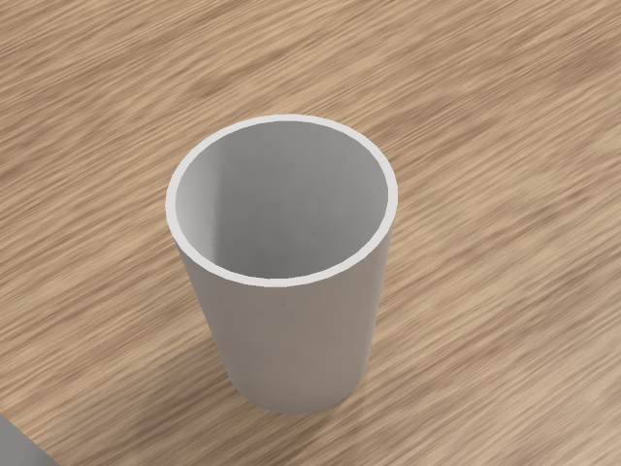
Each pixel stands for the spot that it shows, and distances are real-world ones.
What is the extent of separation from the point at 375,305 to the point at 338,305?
0.027m

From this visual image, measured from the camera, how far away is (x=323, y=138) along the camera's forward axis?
491 mm

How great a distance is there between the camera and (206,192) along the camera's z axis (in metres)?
0.492

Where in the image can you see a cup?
(286, 228)

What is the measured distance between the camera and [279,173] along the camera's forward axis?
1.652 ft

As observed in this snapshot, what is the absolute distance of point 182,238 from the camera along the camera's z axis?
18.08 inches

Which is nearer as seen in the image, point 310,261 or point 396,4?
point 310,261

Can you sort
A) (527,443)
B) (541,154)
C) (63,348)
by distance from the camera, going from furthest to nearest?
1. (541,154)
2. (63,348)
3. (527,443)

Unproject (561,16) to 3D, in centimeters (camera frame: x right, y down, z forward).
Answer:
(10.4, -9.0, 63.6)

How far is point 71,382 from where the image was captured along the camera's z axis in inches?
20.71

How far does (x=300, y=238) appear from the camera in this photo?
0.522m

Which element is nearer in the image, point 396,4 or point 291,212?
point 291,212

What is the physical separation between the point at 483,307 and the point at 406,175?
69 millimetres

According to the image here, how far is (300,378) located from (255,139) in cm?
7.8

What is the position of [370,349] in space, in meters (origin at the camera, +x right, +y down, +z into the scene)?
(0.020, 0.039, 0.514)

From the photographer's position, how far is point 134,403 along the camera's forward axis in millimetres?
519

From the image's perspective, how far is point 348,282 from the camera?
0.455 meters
